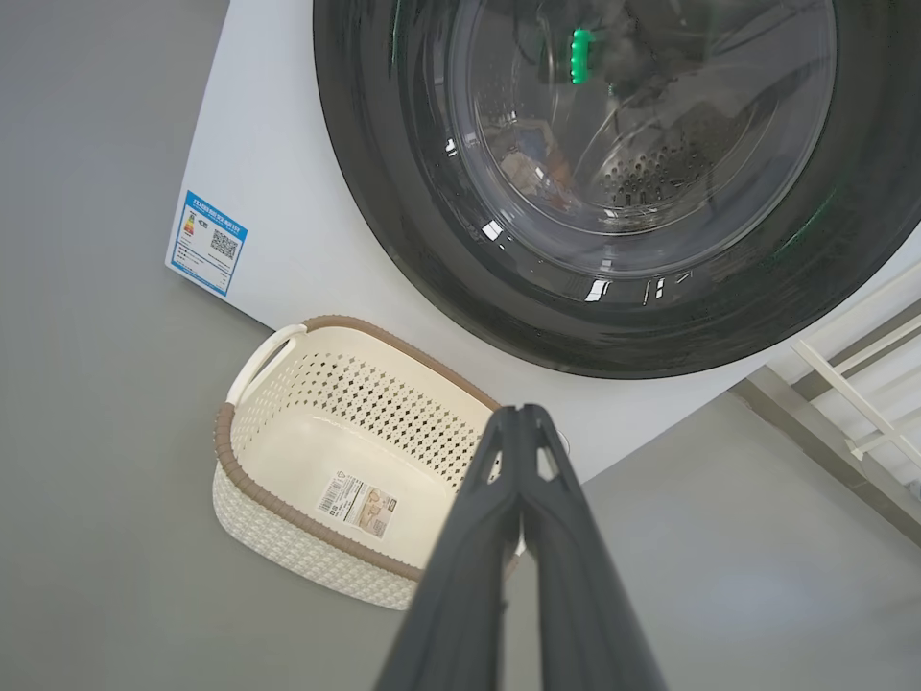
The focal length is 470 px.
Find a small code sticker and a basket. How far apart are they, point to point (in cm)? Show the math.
Small code sticker: at (362, 505), depth ≈ 49.2 cm
Basket: at (348, 425), depth ≈ 53.6 cm
Gap across the image ≈ 8.1 cm
Depth gap = 53.6 − 49.2 = 4.4 cm
Straight-line distance = √(gap across the image² + depth gap²) = √(8.1² + 4.4²) = 9.2 cm
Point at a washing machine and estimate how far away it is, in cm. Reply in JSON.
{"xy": [587, 185], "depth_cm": 41.4}
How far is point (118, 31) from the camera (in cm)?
69.8
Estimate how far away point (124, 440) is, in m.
0.400
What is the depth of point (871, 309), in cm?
133.8
